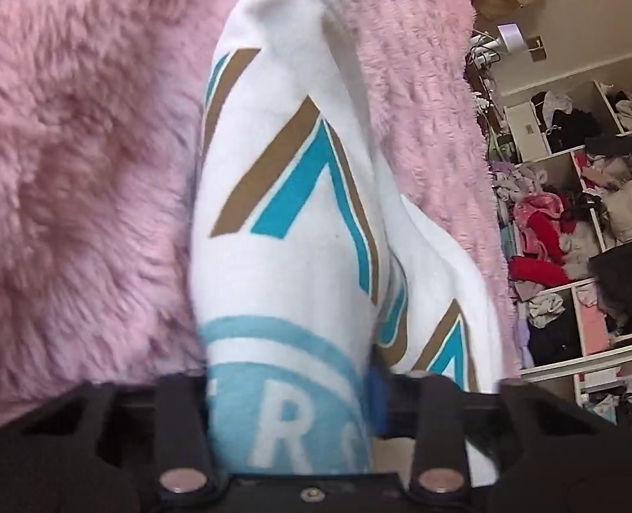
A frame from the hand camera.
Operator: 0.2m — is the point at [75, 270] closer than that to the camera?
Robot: Yes.
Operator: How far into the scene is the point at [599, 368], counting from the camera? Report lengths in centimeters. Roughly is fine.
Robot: Roughly 158cm.
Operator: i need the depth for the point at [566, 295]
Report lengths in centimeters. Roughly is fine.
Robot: Roughly 182cm.
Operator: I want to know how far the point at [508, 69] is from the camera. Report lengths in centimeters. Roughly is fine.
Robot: Roughly 229cm.
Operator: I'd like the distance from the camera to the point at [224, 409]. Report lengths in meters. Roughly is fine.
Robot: Roughly 0.09m.
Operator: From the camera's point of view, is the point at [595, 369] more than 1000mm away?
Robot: Yes.
